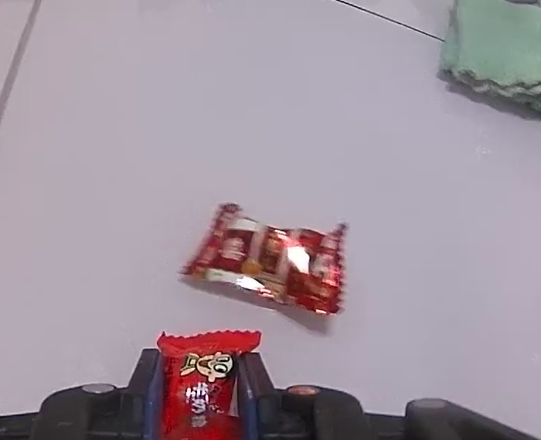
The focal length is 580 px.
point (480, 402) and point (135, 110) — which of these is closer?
point (480, 402)

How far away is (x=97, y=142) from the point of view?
0.776 ft

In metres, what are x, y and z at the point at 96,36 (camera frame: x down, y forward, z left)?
(-0.099, 0.287, 0.091)

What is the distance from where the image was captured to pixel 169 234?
21.2cm

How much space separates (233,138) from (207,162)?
0.76 inches

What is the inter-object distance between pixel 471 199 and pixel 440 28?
15.4cm

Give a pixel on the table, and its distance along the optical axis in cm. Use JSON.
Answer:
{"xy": [187, 59], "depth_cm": 28.5}

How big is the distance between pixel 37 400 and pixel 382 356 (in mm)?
115

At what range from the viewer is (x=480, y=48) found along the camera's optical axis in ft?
1.00

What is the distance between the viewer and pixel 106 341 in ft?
0.59

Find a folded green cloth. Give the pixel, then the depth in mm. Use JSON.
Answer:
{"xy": [532, 66], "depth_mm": 295}

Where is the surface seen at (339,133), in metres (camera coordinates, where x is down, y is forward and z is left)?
(-0.040, 0.265, -0.032)

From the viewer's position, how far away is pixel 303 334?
19.4cm

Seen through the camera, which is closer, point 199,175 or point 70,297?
point 70,297

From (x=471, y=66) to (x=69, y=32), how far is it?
219mm

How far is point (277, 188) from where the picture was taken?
0.23m

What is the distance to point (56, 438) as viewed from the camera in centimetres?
7.9

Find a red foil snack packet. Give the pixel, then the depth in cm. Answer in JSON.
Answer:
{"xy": [268, 262], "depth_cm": 19.6}

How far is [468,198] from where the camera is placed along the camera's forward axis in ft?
0.83

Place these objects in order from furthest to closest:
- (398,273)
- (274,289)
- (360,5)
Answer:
1. (360,5)
2. (398,273)
3. (274,289)

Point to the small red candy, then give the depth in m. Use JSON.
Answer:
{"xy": [202, 391], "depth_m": 0.146}
